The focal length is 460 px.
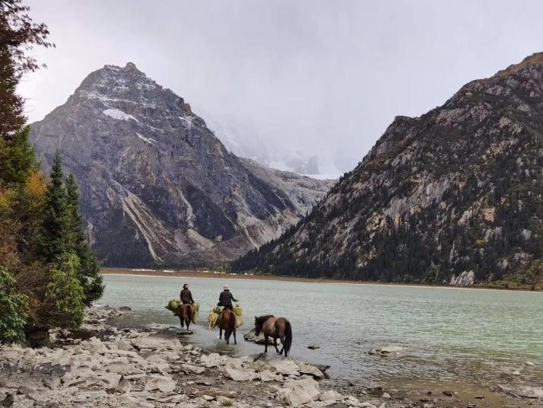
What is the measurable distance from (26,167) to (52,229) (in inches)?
688

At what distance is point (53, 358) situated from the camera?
2322 cm

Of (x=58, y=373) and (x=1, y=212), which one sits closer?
(x=58, y=373)

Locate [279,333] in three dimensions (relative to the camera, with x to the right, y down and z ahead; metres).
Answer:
(0.54, 8.70, 30.73)

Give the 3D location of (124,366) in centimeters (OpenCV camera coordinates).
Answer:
(-709, 783, 2209)

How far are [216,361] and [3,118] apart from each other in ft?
56.0

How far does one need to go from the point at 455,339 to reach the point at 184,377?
29.3 metres

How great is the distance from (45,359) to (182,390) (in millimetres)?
8351

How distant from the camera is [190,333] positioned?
129 feet

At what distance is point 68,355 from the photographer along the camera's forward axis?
79.0 feet

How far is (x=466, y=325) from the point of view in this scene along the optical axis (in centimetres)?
5491

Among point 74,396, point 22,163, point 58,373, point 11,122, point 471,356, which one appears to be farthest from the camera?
point 22,163

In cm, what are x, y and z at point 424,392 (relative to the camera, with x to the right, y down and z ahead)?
(736, 903, 2200)

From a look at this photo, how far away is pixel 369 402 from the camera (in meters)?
19.6

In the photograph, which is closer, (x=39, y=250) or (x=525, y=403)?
(x=525, y=403)

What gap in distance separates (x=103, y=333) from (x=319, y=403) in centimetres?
2529

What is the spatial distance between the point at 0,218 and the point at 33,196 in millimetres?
11605

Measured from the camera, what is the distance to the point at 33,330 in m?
28.4

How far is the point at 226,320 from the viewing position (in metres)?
36.2

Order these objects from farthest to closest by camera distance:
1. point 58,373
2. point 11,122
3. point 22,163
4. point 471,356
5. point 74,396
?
point 22,163 > point 471,356 > point 11,122 > point 58,373 > point 74,396

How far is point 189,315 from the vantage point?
42.1 metres

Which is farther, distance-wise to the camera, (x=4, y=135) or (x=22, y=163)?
(x=22, y=163)

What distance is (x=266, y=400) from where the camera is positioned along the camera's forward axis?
18891 mm
